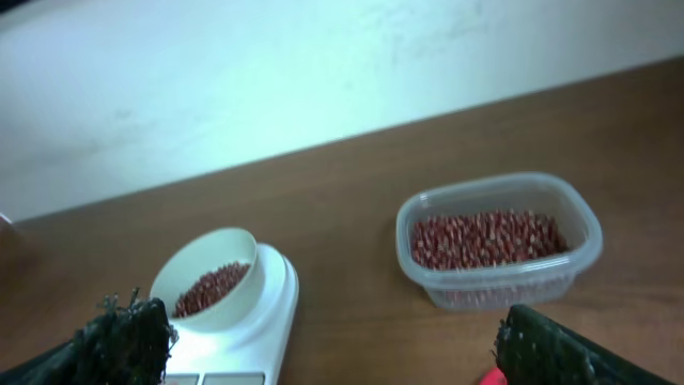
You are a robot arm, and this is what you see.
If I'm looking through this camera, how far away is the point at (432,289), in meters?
approximately 0.29 meters
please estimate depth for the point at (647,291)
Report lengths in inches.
approximately 11 inches
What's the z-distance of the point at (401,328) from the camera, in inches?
approximately 13 inches
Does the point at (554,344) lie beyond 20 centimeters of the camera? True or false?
false
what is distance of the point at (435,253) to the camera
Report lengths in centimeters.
approximately 33 centimeters
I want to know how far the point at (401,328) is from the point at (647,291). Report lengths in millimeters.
approximately 210 millimeters
